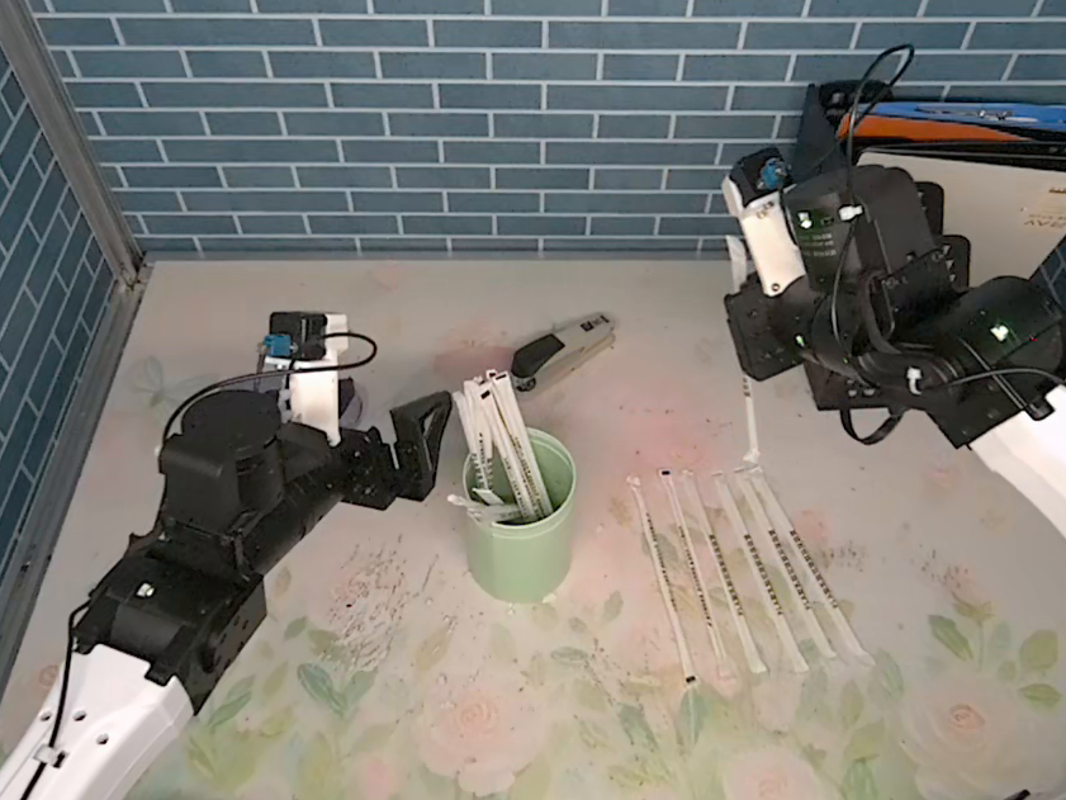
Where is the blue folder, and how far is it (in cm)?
(1019, 118), 96.9 cm
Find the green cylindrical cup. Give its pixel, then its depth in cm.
(526, 559), 87.4 cm
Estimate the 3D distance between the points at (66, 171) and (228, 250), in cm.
22.0
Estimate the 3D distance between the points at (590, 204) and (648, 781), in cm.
68.9
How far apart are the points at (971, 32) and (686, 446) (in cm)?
55.5
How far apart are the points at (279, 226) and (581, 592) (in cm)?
63.4
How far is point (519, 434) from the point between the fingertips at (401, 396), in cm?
16.3
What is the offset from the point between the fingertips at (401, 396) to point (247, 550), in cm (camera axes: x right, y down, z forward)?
-7.0, 8.5, -16.7
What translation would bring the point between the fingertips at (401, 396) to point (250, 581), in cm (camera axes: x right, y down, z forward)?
-6.2, 9.9, -18.7
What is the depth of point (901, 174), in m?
0.507
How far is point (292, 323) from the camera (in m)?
0.619
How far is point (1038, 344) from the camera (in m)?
0.470
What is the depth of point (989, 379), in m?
0.456
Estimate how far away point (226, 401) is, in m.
0.566
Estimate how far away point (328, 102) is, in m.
1.091
